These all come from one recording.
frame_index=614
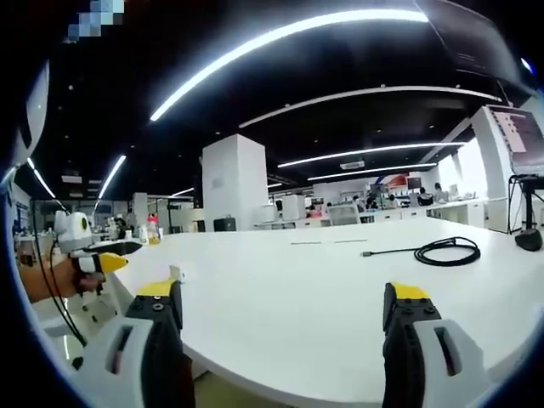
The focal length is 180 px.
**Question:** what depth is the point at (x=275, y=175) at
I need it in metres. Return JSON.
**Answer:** {"answer_m": 5.73}

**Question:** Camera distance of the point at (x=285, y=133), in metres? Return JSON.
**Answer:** {"answer_m": 3.90}

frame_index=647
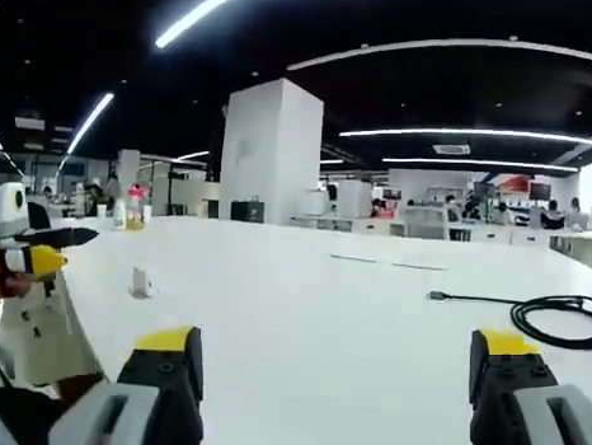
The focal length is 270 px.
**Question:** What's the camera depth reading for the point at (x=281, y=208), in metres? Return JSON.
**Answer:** {"answer_m": 3.43}

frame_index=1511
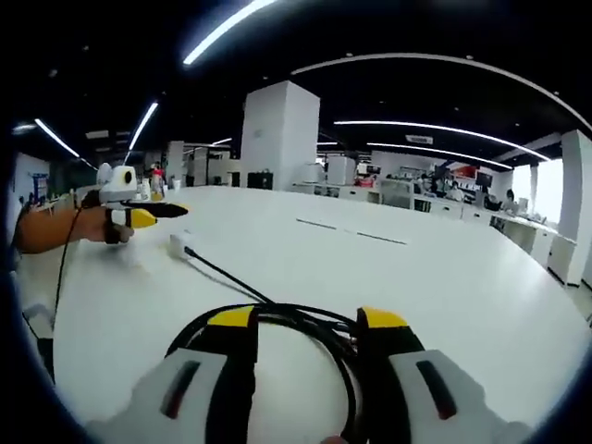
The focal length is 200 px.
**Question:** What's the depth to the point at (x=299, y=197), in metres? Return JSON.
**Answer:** {"answer_m": 1.08}

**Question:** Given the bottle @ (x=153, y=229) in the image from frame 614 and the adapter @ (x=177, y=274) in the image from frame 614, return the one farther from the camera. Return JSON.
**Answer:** {"answer": "bottle"}

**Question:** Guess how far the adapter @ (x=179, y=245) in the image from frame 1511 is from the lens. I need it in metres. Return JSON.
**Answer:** {"answer_m": 0.27}

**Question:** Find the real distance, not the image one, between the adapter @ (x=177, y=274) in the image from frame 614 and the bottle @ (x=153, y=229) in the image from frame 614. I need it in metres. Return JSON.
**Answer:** {"answer_m": 0.84}

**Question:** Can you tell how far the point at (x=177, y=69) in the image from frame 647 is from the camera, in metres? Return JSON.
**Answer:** {"answer_m": 3.10}

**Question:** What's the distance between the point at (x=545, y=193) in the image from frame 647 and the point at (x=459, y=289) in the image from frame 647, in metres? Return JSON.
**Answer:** {"answer_m": 5.65}

